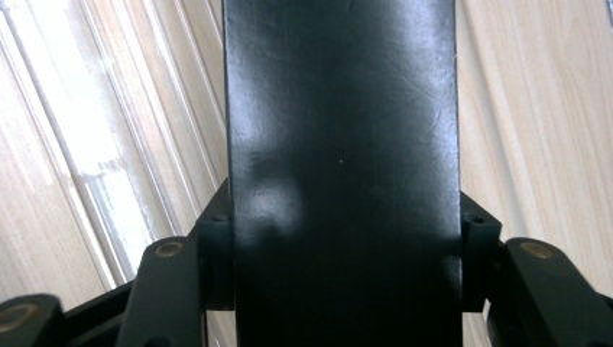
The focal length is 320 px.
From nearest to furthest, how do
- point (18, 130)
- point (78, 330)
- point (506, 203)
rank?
point (78, 330) → point (18, 130) → point (506, 203)

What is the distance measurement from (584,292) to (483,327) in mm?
117

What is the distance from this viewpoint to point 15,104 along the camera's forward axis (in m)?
0.113

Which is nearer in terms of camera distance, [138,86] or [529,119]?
[138,86]

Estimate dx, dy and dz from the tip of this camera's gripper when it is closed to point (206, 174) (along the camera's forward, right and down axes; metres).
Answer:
(0.015, -0.049, -0.006)

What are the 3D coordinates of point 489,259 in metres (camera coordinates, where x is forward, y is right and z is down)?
(0.074, 0.043, 0.020)

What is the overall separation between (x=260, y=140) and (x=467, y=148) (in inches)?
4.75

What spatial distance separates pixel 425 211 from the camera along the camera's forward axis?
0.069m

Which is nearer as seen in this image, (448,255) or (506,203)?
(448,255)

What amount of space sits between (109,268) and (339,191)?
0.104 m

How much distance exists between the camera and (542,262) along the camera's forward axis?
64 mm

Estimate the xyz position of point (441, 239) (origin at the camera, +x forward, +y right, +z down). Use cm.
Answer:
(6.9, 3.0, 1.5)

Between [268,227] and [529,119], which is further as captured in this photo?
[529,119]

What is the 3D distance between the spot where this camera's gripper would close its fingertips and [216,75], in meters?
0.066

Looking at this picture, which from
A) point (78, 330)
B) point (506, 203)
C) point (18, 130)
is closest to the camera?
point (78, 330)

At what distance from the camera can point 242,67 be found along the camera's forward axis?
0.069m

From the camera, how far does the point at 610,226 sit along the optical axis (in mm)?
171

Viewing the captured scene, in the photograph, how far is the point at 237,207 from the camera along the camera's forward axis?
69 mm

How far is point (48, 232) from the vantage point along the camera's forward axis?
0.117m

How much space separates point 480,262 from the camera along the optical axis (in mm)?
74

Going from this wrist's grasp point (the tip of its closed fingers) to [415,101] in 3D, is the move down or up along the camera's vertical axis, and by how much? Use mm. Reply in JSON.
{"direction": "up", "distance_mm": 22}

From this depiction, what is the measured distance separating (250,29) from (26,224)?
11.4cm

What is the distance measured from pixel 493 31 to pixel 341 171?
0.450 ft

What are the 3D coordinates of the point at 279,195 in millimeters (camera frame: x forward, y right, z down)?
(69, -6, 5)

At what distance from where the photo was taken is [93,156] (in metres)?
0.119

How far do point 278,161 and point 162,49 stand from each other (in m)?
0.086

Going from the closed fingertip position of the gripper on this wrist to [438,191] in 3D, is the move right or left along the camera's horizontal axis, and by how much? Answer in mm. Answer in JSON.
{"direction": "right", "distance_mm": 21}
